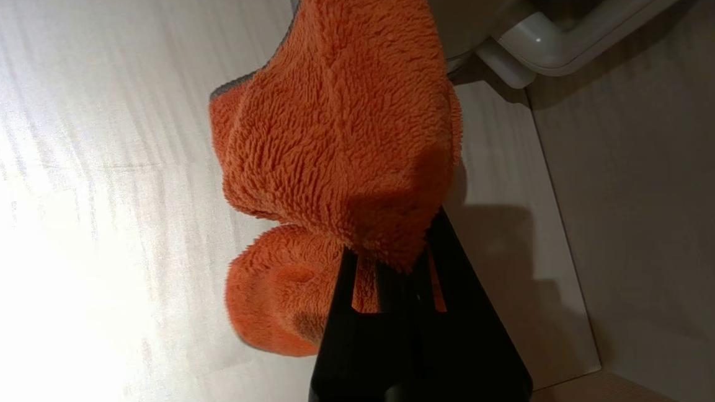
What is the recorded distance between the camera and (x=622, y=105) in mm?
198

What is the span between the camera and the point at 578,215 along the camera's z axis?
0.258 m

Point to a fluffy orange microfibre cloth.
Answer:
(338, 137)

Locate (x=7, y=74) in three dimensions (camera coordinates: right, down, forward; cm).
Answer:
(-23.1, -8.4, 26.8)

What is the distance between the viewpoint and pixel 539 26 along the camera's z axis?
20.6 cm

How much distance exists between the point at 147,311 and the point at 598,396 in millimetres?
303

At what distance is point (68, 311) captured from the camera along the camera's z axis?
0.832 ft

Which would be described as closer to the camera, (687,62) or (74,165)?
(687,62)

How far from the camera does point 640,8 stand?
0.147 meters

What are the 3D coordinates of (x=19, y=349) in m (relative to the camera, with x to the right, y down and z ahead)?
(-0.210, 0.092, 0.249)

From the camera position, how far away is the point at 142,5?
0.916 ft

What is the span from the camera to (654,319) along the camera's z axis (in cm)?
21.6

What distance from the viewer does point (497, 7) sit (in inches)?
7.59

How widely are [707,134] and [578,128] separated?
0.079 meters

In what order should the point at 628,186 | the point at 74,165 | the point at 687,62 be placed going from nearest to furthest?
the point at 687,62 → the point at 628,186 → the point at 74,165

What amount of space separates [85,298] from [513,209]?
0.950ft

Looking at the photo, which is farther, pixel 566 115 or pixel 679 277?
pixel 566 115

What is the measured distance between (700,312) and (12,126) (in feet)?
1.348
